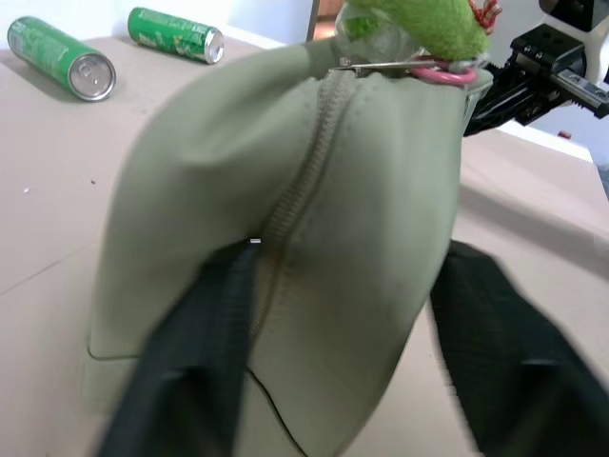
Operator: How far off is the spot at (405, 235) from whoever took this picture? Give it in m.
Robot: approximately 0.078 m
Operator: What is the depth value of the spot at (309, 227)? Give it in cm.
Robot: approximately 9.1 cm
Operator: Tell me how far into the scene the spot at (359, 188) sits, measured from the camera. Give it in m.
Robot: approximately 0.083 m
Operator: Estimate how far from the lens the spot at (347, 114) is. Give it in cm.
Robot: approximately 8.5 cm
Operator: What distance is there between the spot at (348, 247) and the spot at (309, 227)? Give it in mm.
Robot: approximately 12 mm
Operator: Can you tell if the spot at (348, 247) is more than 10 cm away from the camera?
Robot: nope
